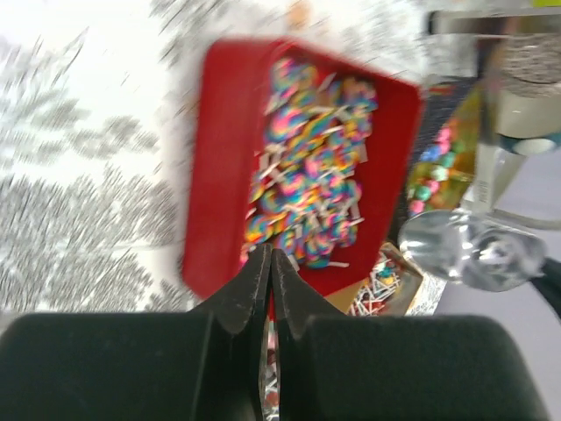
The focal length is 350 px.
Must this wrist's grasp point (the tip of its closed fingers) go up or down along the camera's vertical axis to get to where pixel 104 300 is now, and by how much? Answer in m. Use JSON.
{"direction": "down", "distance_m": 0.037}

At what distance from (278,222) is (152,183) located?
0.347 ft

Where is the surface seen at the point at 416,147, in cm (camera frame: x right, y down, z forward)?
(14.1, -6.5, 33.8)

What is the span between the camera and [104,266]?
8.21 inches

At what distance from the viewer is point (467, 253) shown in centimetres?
25.2

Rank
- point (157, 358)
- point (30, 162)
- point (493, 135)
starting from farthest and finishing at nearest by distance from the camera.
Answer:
point (493, 135) → point (30, 162) → point (157, 358)

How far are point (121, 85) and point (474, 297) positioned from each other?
0.881 metres

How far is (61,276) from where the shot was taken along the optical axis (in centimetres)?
19.2

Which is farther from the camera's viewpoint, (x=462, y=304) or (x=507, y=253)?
(x=462, y=304)

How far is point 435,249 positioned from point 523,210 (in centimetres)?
65.8

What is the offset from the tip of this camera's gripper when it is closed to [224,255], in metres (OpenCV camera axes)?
(-0.028, 0.007, 0.058)

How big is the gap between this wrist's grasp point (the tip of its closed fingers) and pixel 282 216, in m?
0.130

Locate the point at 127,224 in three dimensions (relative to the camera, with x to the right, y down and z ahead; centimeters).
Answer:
(-8.9, 0.7, 20.9)

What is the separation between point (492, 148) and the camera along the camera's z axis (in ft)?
1.506

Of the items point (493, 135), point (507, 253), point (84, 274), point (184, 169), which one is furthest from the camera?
point (493, 135)

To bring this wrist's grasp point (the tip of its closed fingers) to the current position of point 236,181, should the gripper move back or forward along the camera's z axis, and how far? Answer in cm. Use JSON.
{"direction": "forward", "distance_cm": 4.3}

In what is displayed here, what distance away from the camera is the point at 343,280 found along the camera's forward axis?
323 millimetres

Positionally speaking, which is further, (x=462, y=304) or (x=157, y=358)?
(x=462, y=304)

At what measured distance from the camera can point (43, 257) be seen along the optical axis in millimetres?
182

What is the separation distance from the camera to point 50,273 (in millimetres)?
187

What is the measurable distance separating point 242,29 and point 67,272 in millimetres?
181

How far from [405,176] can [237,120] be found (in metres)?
0.205

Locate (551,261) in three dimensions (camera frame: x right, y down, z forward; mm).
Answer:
(220, 38, 268)

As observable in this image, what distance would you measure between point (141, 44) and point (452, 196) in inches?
18.12

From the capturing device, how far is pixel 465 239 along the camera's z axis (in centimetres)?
25.1

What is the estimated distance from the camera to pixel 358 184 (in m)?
0.337

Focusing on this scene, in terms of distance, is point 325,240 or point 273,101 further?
point 325,240
